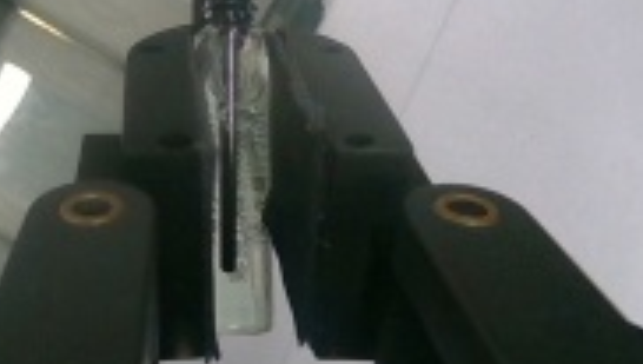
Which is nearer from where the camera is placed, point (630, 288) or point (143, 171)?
point (143, 171)

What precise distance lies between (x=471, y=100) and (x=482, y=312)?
0.463 feet

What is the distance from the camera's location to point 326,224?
0.089 m

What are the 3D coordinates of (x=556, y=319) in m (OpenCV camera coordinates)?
(0.019, 0.012, 0.069)

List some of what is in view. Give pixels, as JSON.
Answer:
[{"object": "small glass vial", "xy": [234, 153]}]

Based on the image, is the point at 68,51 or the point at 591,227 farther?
the point at 591,227

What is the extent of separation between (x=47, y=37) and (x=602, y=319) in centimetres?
14.1

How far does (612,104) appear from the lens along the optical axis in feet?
0.715

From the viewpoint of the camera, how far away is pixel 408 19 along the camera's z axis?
0.205m

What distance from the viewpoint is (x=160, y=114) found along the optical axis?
0.092 m

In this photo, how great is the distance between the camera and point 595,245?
8.03 inches

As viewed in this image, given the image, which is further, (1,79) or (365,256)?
(1,79)

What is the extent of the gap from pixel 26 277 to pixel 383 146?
0.042 meters

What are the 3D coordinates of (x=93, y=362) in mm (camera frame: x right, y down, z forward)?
(-18, 14, 58)

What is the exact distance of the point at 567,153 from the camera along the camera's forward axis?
0.209 metres

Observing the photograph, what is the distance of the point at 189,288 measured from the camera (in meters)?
0.091

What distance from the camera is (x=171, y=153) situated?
85mm

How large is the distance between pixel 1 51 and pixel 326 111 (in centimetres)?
10.4
